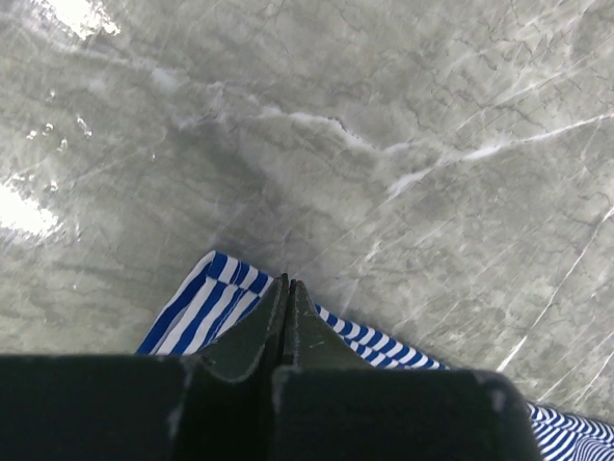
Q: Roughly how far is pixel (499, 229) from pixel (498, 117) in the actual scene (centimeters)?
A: 5.6 centimeters.
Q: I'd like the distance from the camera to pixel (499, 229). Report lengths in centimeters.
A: 20.1 centimeters.
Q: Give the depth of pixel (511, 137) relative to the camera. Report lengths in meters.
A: 0.183 meters.
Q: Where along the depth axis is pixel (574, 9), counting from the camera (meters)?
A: 0.171 meters.
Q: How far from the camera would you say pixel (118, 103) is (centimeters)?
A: 12.6 centimeters.
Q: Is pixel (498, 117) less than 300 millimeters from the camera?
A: Yes.
